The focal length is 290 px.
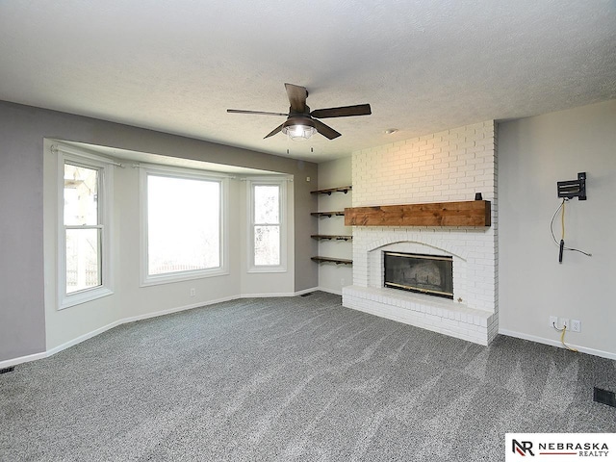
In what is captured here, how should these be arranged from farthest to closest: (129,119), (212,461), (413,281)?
(413,281) > (129,119) > (212,461)

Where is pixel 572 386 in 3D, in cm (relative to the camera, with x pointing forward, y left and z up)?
(242, -220, -129)

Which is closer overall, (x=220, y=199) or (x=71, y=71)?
(x=71, y=71)

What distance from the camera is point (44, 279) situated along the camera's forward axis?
10.1 feet

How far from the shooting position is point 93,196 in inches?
150

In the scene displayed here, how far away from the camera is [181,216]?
15.5 ft

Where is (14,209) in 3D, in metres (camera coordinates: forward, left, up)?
(2.89, 2.91, 0.21)

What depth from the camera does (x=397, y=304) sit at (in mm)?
4117

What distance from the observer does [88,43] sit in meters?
1.95

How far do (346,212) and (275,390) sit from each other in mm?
3113

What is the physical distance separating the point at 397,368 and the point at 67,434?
8.53 feet

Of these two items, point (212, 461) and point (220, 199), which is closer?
point (212, 461)

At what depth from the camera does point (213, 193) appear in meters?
5.07

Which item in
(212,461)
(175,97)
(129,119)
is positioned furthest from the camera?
(129,119)

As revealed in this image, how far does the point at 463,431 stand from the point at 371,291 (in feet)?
8.80

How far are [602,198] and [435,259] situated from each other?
182 centimetres

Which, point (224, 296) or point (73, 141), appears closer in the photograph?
point (73, 141)

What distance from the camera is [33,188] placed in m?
2.99

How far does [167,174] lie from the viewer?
4520mm

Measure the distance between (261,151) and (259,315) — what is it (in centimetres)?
265

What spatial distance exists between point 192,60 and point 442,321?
150 inches

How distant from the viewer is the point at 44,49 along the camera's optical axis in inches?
79.4

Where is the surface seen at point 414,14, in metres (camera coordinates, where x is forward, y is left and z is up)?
(1.69, -0.62, 1.25)
